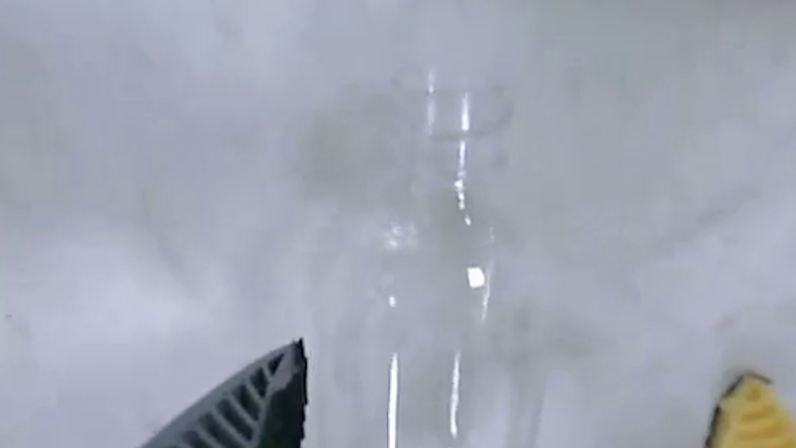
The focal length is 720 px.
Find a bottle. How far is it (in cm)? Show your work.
Location: (429, 386)
Edge pixels: (315, 356), (531, 356)
Size in the image = 531 − 315 = 216 px
Real size ≈ 4.7 cm
Distance from the camera = focal length × real size / size in the image = 720 × 4.7 / 216 = 15.7 cm
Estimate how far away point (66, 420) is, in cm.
16.7
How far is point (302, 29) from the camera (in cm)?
12.9
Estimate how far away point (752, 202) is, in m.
0.14
